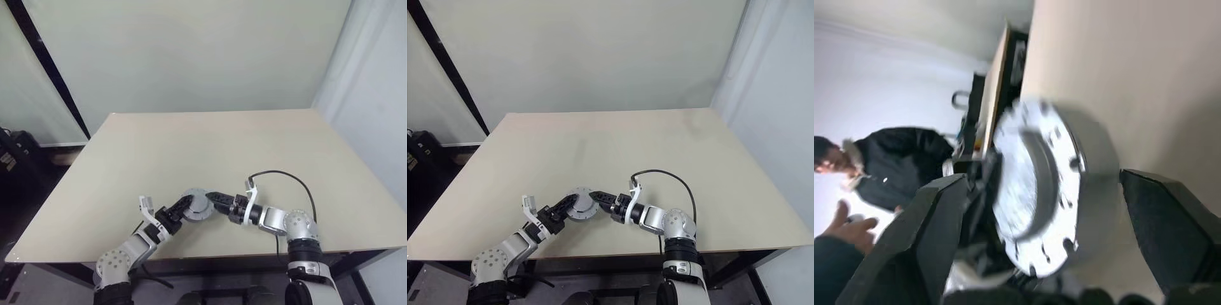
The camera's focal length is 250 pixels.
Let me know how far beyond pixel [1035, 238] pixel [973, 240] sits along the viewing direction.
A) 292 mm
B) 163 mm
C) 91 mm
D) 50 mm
D
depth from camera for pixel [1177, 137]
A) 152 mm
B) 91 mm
A
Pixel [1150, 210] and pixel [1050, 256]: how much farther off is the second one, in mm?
25 mm
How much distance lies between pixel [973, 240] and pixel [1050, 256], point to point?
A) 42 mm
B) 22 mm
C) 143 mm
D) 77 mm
D
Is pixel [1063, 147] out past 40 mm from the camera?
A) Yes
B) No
A
